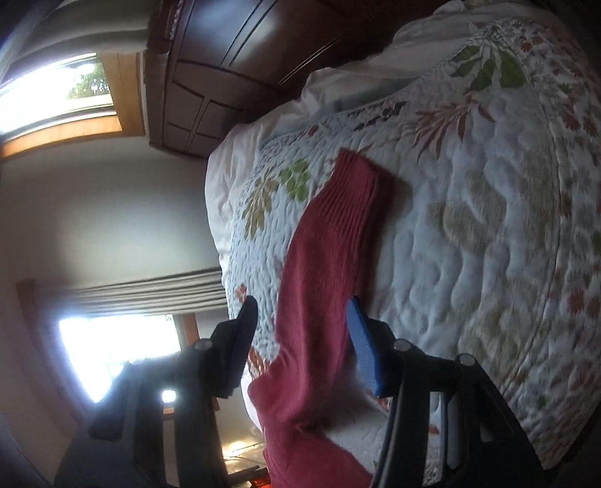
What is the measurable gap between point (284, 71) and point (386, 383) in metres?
0.643

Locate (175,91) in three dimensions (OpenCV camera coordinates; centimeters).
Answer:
(-43.2, -53.0, 56.6)

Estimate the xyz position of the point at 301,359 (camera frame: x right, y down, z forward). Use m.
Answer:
(-0.001, 0.148, 0.279)

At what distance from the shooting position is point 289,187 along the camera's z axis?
0.289 m

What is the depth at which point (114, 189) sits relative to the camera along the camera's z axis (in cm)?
142.5

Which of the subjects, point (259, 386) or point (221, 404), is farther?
point (221, 404)

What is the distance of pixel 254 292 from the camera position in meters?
0.379

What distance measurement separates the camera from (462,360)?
0.207 ft

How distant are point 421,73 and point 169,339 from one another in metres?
2.548

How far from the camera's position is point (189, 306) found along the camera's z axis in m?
1.763

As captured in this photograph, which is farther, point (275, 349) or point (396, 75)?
point (275, 349)

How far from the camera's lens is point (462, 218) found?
0.110m

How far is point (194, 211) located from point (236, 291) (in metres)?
1.639

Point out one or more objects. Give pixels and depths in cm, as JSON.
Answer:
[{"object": "sleeve", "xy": [331, 240], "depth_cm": 20.2}, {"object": "ribbed cuff", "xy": [357, 188], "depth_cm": 16.9}]

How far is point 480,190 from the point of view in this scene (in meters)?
0.099

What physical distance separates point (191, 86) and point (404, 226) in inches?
30.03

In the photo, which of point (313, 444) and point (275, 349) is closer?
point (313, 444)

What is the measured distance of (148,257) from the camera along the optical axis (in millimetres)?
1615
